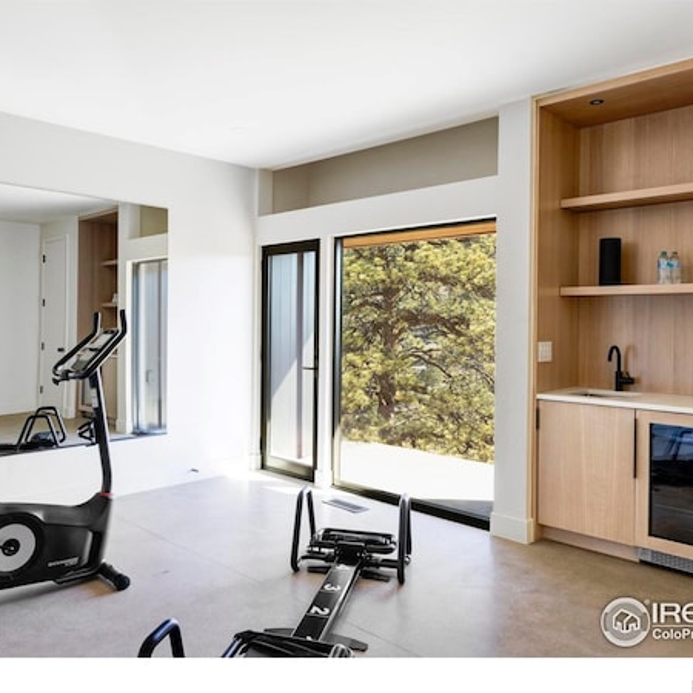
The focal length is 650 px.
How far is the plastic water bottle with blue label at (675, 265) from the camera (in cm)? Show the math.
Edge pixels: (673, 250), (676, 283)
Physical span ≈ 19.3 cm
Span in pixels = √((676 - 673)² + (283 - 250)²) = 33 px
Distance = focal length · physical span / span in pixels = 650 · 19.3 / 33 = 380.2 cm
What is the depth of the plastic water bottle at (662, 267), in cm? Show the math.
Edge pixels: (663, 250), (663, 283)
Physical span ≈ 19.5 cm
Span in pixels = 283 - 250 = 33 px
Distance = focal length · physical span / span in pixels = 650 · 19.5 / 33 = 384.1 cm
